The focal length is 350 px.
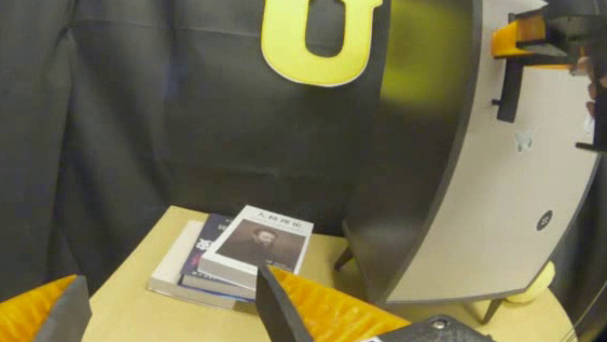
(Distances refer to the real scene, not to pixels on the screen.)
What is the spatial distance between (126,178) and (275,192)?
1.520ft

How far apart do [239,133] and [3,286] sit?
2.923 ft

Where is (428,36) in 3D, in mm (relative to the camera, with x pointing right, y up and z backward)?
(241, 242, -542)

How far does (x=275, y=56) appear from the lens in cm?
93.0

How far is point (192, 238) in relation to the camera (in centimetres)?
75.7

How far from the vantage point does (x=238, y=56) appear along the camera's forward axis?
0.912 metres

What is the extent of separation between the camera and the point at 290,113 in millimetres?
984

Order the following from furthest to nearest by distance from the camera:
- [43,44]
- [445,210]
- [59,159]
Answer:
[59,159] → [43,44] → [445,210]

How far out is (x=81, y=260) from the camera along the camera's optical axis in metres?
1.009

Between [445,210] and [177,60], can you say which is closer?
[445,210]

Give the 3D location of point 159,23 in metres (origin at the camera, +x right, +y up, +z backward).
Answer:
(-0.398, 0.489, -0.850)

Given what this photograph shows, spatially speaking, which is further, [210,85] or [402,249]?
[210,85]

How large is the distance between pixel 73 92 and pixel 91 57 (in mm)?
133

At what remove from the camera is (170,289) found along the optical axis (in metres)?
0.620

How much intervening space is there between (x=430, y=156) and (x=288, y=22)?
64.1 centimetres

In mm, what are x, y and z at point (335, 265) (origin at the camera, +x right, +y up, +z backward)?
(102, -281, -892)

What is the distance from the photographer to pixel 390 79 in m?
0.728

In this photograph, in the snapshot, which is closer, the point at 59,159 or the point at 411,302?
the point at 411,302

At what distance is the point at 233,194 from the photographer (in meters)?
1.044

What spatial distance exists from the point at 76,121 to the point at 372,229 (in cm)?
87.4

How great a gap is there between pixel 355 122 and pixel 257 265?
0.569 metres

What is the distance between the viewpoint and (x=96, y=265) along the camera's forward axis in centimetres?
103.6

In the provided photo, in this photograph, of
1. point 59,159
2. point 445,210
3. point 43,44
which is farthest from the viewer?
point 59,159
